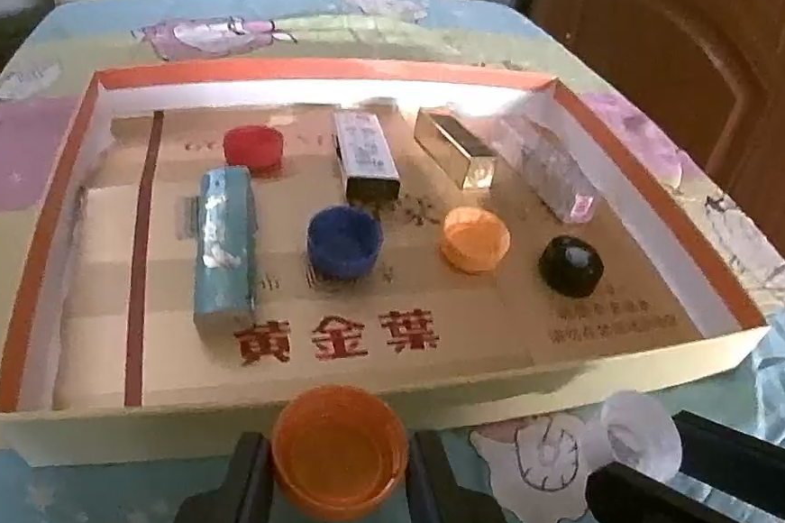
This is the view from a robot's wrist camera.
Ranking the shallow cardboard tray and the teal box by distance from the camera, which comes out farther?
the teal box
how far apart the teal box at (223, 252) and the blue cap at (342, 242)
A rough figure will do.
48 mm
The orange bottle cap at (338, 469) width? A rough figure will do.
29 mm
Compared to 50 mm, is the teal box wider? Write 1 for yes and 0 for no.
0
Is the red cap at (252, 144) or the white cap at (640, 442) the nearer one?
the white cap
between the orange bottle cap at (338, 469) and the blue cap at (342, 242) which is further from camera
the blue cap
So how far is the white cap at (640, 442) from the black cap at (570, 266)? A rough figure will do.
108 mm
